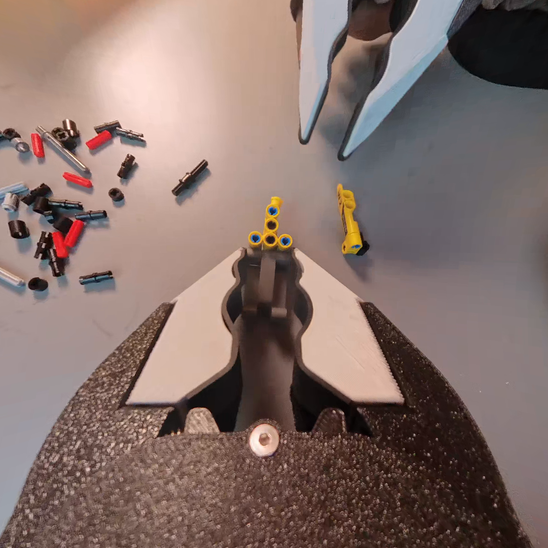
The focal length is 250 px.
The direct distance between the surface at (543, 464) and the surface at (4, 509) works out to 27.4 centimetres.
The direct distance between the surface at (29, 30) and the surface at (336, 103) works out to 23.0 centimetres.
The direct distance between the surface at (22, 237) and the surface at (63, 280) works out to 3.5 centimetres.
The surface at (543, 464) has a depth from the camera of 14.2 centimetres.
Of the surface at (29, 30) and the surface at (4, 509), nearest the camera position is the surface at (4, 509).
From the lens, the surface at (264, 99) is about 19.3 centimetres away.
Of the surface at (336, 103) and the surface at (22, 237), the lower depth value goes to the surface at (22, 237).
